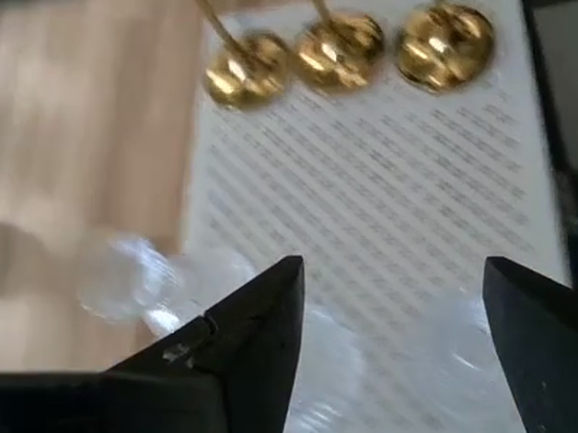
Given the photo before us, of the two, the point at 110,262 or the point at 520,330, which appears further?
the point at 110,262

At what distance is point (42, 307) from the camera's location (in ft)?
1.718

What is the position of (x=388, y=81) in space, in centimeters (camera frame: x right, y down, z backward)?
(6.7, -8.9, -30.3)

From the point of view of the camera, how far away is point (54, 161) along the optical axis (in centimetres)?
58.7

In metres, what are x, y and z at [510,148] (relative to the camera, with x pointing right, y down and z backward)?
(0.131, -0.040, -0.262)

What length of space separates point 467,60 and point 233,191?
172 millimetres

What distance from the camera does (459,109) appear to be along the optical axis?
0.281 m

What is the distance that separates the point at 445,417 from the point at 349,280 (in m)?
0.088

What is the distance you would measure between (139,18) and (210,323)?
642 millimetres

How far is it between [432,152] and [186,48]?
407 millimetres

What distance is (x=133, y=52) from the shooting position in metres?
0.609

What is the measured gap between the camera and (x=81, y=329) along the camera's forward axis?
0.500 metres

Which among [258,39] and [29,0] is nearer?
[258,39]

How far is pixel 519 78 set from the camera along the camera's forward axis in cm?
27.3

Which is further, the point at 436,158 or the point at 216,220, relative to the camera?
the point at 216,220

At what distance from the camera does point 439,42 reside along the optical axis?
11.25 inches

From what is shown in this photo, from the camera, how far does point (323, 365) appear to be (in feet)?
0.849
